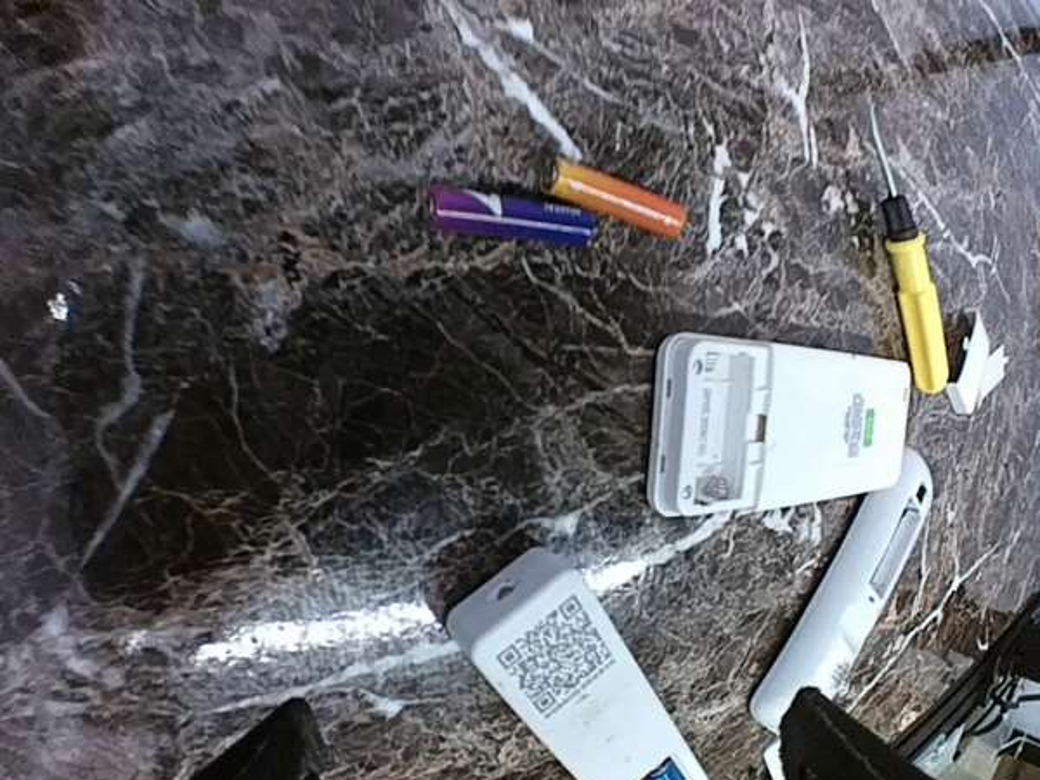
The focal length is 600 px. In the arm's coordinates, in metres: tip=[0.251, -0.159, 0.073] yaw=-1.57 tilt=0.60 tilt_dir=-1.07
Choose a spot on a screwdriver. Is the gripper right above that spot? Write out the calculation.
Screwdriver: at (919, 299)
Going straight down, the gripper lands at: (424, 600)
Gap right in the image ≈ 0.224 m
Gap up in the image ≈ 0.083 m
Image right, in the arm's axes = (cos(yaw), sin(yaw)) = (cos(-1.57), sin(-1.57)) = (0.001, -1.000)
Image up, in the arm's axes = (-sin(yaw), cos(yaw)) = (1.000, 0.001)
Move = gap right * image right + gap up * image up = 0.224 * (0.001, -1.000) + 0.083 * (1.000, 0.001) = (0.083, -0.224) m
New position = tip + move = (0.251, -0.159) + (0.083, -0.224) = (0.334, -0.383) m
Length of the move = sqrt(0.083^2 + (-0.224)^2) = 0.239 m
Lined up (within 0.02 m)? 0.239 >= 0.02, so no
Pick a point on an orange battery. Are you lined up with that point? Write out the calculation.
Orange battery: at (591, 189)
Going straight down, the gripper lands at: (424, 600)
Gap right in the image ≈ 0.046 m
Gap up in the image ≈ 0.104 m
Image right, in the arm's axes = (cos(yaw), sin(yaw)) = (cos(-1.57), sin(-1.57)) = (0.001, -1.000)
Image up, in the arm's axes = (-sin(yaw), cos(yaw)) = (1.000, 0.001)
Move = gap right * image right + gap up * image up = 0.046 * (0.001, -1.000) + 0.104 * (1.000, 0.001) = (0.104, -0.046) m
New position = tip + move = (0.251, -0.159) + (0.104, -0.046) = (0.355, -0.205) m
Length of the move = sqrt(0.104^2 + (-0.046)^2) = 0.114 m
Lined up (within 0.02 m)? 0.114 >= 0.02, so no
